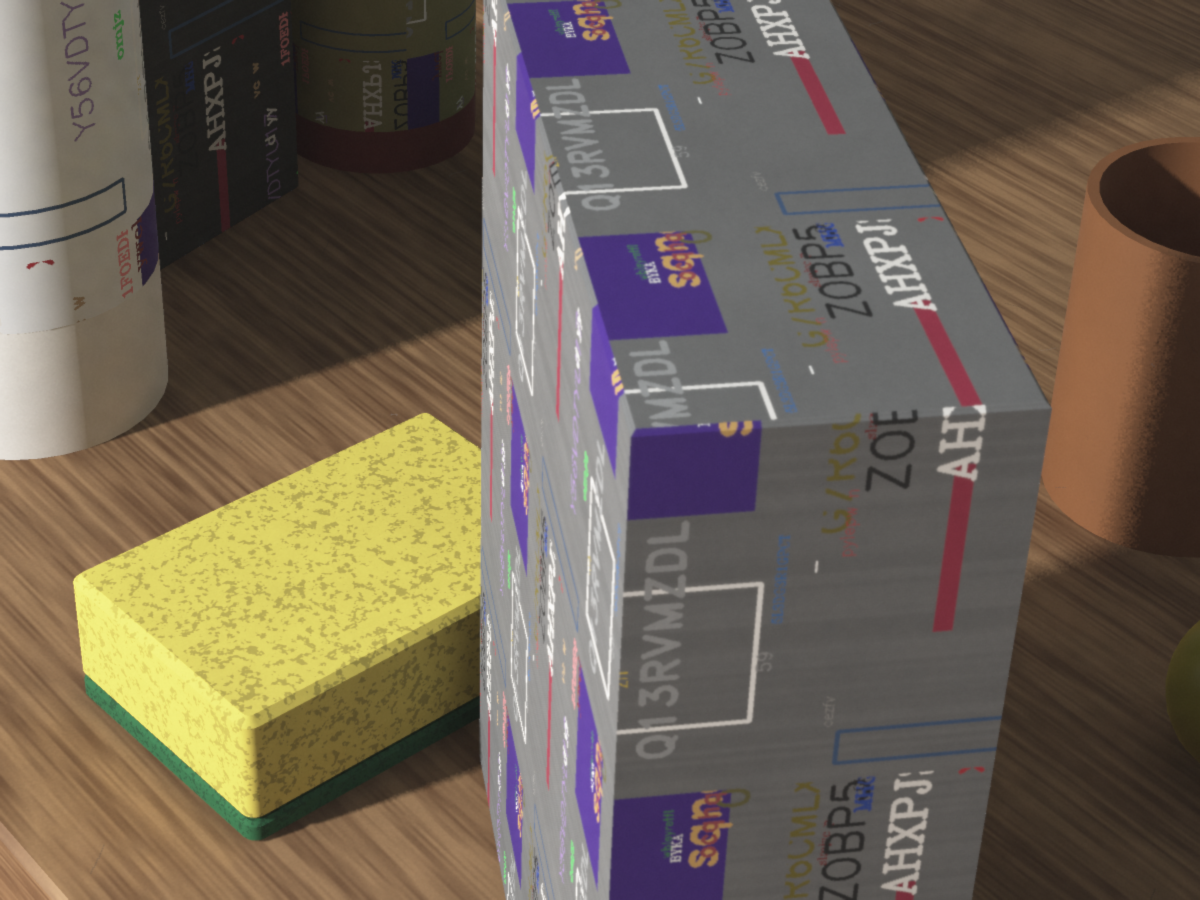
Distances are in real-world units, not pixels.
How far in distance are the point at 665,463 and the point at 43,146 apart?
327 millimetres

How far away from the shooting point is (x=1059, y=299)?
2.501ft

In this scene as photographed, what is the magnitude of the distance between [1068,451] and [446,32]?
0.252 metres

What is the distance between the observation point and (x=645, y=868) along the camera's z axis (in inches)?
15.41

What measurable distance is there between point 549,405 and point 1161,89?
0.511 meters

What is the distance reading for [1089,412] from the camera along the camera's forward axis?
0.652m

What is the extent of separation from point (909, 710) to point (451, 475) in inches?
9.96

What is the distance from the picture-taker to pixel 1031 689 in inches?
24.20

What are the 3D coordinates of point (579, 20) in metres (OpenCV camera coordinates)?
(-0.004, -0.076, 0.446)

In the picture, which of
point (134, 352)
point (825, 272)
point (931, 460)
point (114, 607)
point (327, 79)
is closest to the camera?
point (931, 460)

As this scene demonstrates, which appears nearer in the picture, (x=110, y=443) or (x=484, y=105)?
(x=484, y=105)

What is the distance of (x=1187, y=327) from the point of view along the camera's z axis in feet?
2.038

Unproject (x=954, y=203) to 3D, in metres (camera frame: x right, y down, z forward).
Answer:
(0.113, -0.079, 0.808)

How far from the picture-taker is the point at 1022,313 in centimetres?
75.5

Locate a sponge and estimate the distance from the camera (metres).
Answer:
[299, 628], 0.569 metres

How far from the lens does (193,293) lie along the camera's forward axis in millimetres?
750

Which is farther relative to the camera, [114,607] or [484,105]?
[114,607]

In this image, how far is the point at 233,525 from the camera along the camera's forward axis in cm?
59.9
